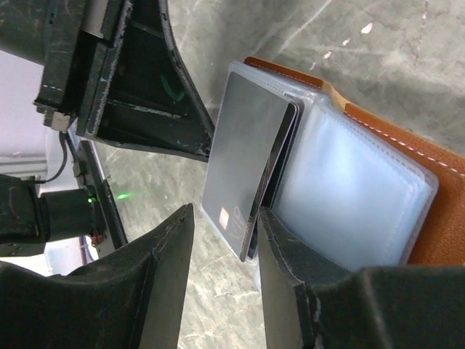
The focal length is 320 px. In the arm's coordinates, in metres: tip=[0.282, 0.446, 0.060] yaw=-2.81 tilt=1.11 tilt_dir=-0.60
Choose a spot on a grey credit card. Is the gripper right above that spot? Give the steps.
Grey credit card: pixel (241, 160)
Where the gripper would land: (244, 209)
Gap right in the image ≈ -0.003 m
Gap up in the image ≈ 0.024 m
Image right, in the arm's axes = (cos(yaw), sin(yaw)) = (cos(-2.81), sin(-2.81)) = (-0.946, -0.326)
Image up, in the arm's axes = (-sin(yaw), cos(yaw)) = (0.326, -0.946)
Move = gap right × image right + gap up × image up = -0.003 × (-0.946, -0.326) + 0.024 × (0.326, -0.946) = (0.011, -0.022) m
New position = tip + move = (0.282, 0.446) + (0.011, -0.022) = (0.293, 0.424) m
Length of the move = √(0.011² + (-0.022)²) = 0.025 m
Lined up (within 0.02 m)? 0.025 ≥ 0.02, so no
